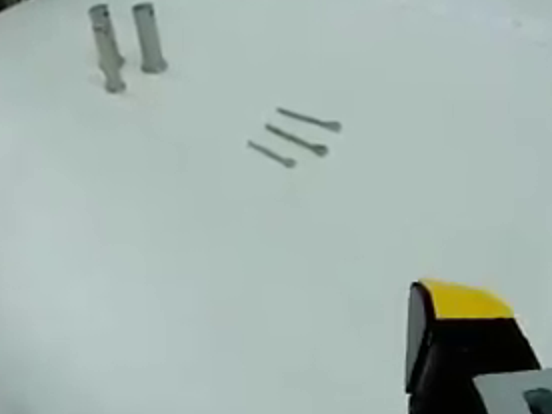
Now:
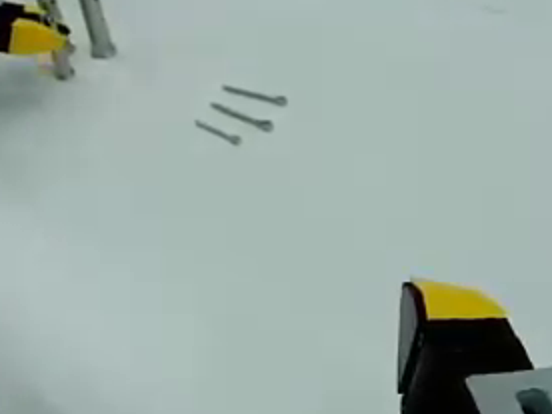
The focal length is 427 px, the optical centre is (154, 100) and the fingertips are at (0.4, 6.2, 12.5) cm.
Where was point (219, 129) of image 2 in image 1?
[272, 150]
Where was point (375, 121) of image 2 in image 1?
[423, 148]
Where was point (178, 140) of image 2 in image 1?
[228, 159]
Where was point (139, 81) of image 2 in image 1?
[189, 97]
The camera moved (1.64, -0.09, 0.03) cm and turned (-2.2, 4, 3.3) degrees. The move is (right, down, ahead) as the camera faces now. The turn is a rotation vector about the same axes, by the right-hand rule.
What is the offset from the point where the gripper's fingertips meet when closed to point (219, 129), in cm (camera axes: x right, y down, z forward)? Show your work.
Same point in image 1: (272, 150)
Lens distortion: too large to triangulate
Depth ≈ 29.4 cm
Right of the camera = (x − centre x) × depth / focal length = (219 − 154) × 29.4 / 427 = 4.5 cm
Down from the camera = (y − centre y) × depth / focal length = (129 − 100) × 29.4 / 427 = 2.0 cm
From the fingertips = (right, down, depth) − fingertips = (4.5, 2.0, 29.4) − (0.4, 6.2, 12.5) = (4.1, -4.2, 16.9) cm
Would the fingertips close on that exact spot? no
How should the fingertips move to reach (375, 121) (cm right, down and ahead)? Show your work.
Same point in image 1: (423, 148)
Lens distortion: too large to triangulate
Depth ≈ 26.7 cm
Right of the camera ≈ 15.2 cm
Down from the camera ≈ 1.4 cm
From the fingertips = (right, down, depth) − fingertips = (15.2, 1.4, 26.7) − (0.4, 6.2, 12.5) = (14.8, -4.8, 14.2) cm
Would the fingertips close on that exact spot? no
